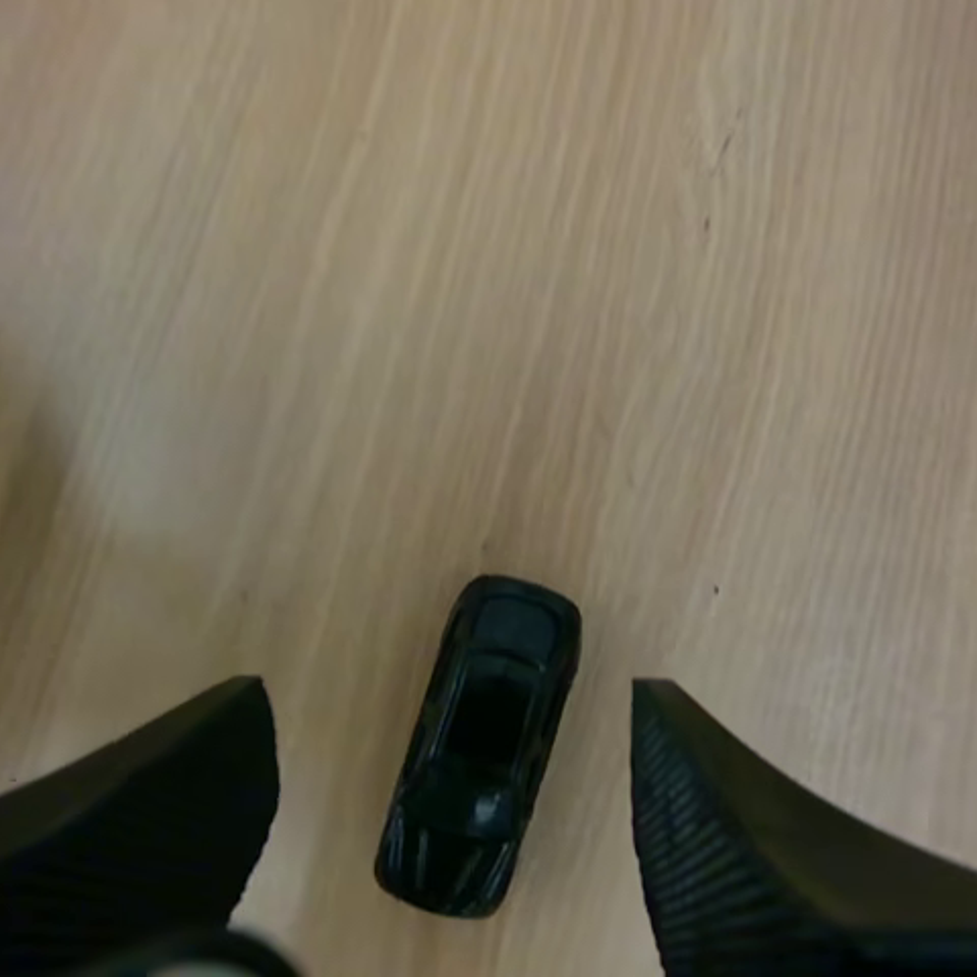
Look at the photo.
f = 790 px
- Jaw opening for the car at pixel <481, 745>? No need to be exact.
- 3 centimetres.
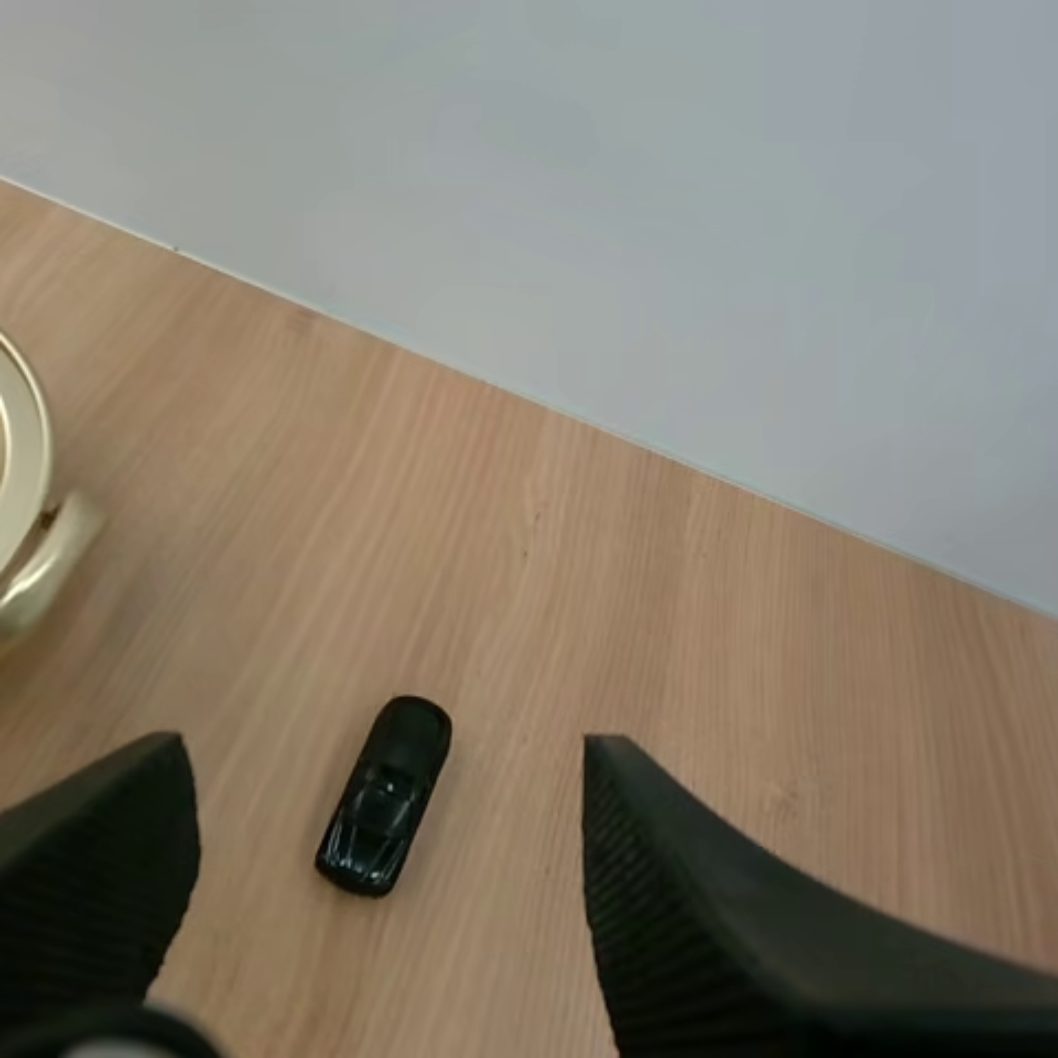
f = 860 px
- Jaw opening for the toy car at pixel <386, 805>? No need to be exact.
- 3 centimetres.
